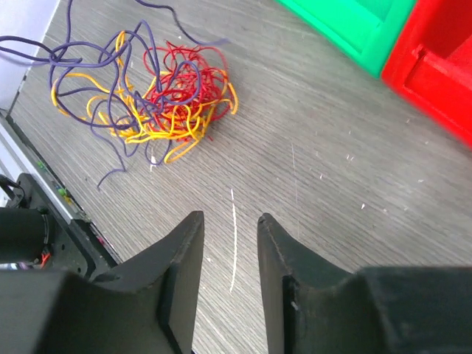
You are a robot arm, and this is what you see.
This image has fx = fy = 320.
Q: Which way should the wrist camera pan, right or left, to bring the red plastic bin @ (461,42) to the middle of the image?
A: Right
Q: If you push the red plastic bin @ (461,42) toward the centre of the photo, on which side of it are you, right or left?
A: Right
